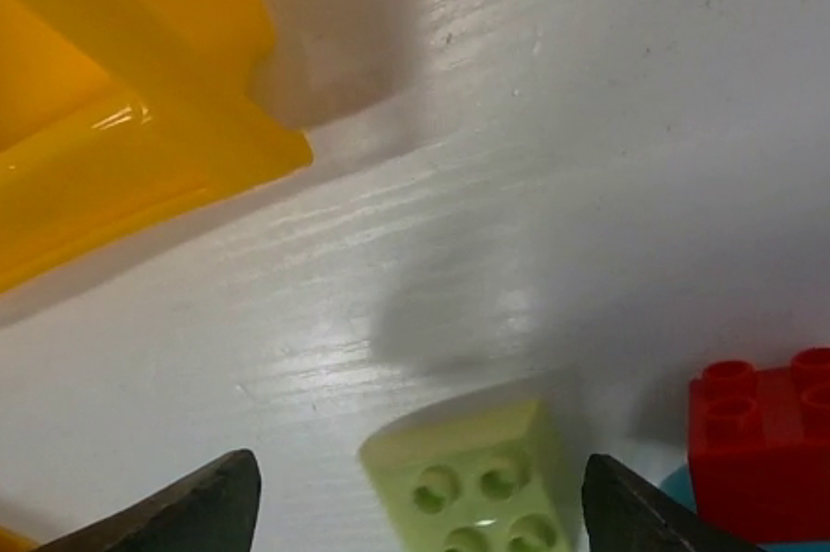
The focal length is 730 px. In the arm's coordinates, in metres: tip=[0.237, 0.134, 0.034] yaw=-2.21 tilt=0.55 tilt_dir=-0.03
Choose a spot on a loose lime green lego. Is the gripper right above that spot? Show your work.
Loose lime green lego: at (471, 486)
Spot straight below the gripper: (432, 453)
Gap right in the picture ≈ 0.009 m
Gap up in the picture ≈ -0.006 m
Picture right, in the arm's axes = (cos(yaw), sin(yaw)) = (cos(-2.21), sin(-2.21)) = (-0.597, -0.803)
Picture up, in the arm's axes = (-sin(yaw), cos(yaw)) = (0.803, -0.597)
Move = gap right × picture right + gap up × picture up = 0.009 × (-0.597, -0.803) + (-0.006) × (0.803, -0.597) = (-0.010, -0.004) m
New position = tip + move = (0.237, 0.134) + (-0.010, -0.004) = (0.227, 0.130) m
Length of the move = √((-0.010)² + (-0.004)²) = 0.011 m
Lined up (within 0.02 m)? 0.011 < 0.02, so yes
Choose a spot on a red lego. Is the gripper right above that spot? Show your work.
Red lego: at (795, 426)
Spot straight below the gripper: (432, 453)
Gap right in the picture ≈ 0.067 m
Gap up in the picture ≈ 0.022 m
Picture right, in the arm's axes = (cos(yaw), sin(yaw)) = (cos(-2.21), sin(-2.21)) = (-0.597, -0.803)
Picture up, in the arm's axes = (-sin(yaw), cos(yaw)) = (0.803, -0.597)
Move = gap right × picture right + gap up × picture up = 0.067 × (-0.597, -0.803) + 0.022 × (0.803, -0.597) = (-0.022, -0.067) m
New position = tip + move = (0.237, 0.134) + (-0.022, -0.067) = (0.215, 0.067) m
Length of the move = √((-0.022)² + (-0.067)²) = 0.071 m
Lined up (within 0.02 m)? 0.071 ≥ 0.02, so no
